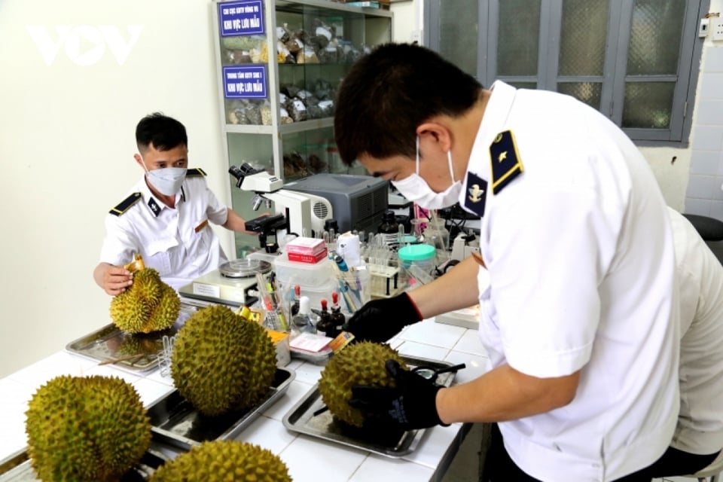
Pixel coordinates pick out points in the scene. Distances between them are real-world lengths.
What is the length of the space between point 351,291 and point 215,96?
2.16m

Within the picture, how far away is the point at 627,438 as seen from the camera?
0.98 m

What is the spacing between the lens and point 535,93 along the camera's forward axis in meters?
0.98

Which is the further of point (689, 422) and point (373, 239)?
point (373, 239)

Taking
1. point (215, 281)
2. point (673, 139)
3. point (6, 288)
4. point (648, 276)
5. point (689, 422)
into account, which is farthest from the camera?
point (673, 139)

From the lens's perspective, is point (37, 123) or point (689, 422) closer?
point (689, 422)

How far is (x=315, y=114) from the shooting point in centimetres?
368

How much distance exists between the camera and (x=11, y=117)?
249 centimetres

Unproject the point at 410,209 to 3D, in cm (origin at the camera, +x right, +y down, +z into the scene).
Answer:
(27, -17, 297)

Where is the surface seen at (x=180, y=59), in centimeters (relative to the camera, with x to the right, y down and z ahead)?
(-108, -108, 319)

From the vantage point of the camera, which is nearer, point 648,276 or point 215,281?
point 648,276

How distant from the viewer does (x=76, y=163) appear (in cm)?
278

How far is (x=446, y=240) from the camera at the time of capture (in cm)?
240

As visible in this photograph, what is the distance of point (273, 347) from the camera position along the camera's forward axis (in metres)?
1.29

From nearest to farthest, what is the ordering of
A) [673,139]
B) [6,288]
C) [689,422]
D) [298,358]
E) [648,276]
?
[648,276] → [689,422] → [298,358] → [6,288] → [673,139]

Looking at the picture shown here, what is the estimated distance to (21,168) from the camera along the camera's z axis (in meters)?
2.55

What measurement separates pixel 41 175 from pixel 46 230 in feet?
0.90

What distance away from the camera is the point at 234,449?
89 cm

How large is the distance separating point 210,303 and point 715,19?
10.7ft

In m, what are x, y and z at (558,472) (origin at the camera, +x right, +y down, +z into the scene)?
(0.38, 0.44, 1.02)

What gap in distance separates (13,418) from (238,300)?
29.8 inches

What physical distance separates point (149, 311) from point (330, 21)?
9.57 ft

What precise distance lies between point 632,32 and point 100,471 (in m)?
3.73
